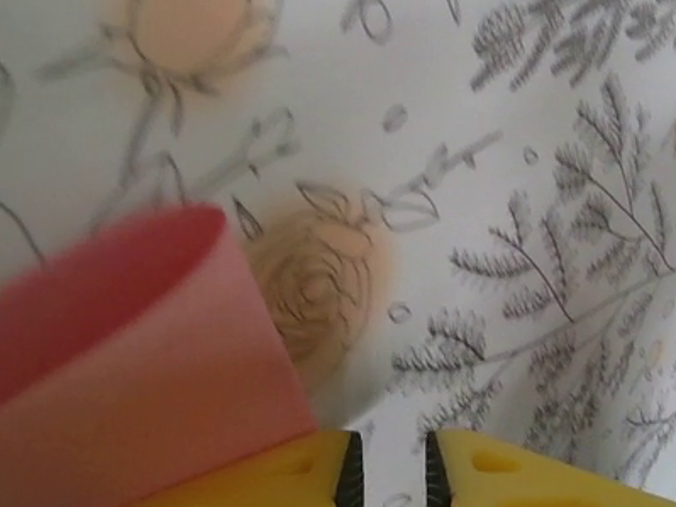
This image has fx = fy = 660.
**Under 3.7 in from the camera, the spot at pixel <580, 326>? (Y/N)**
N

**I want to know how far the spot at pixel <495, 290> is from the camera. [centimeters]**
11.8 cm

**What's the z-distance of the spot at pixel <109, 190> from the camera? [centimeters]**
6.5 cm

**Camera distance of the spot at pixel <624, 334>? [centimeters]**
16.6 cm

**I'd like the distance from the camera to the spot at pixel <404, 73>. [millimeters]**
87 mm

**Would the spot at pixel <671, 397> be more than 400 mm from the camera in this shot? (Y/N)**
N

